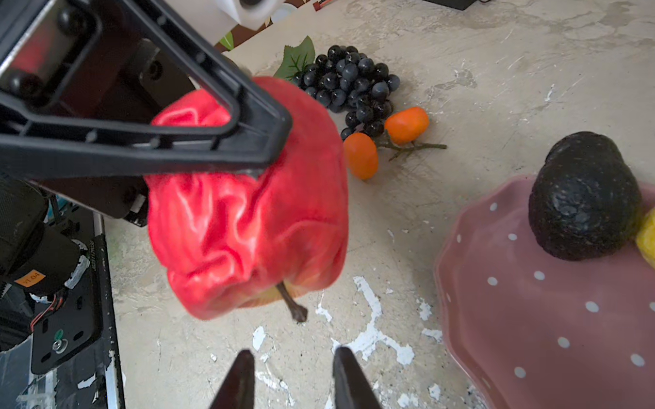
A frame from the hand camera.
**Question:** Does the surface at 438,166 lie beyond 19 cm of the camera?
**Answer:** Yes.

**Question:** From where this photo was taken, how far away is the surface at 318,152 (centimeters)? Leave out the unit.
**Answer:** 9.6

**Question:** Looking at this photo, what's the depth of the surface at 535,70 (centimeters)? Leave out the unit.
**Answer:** 37.4

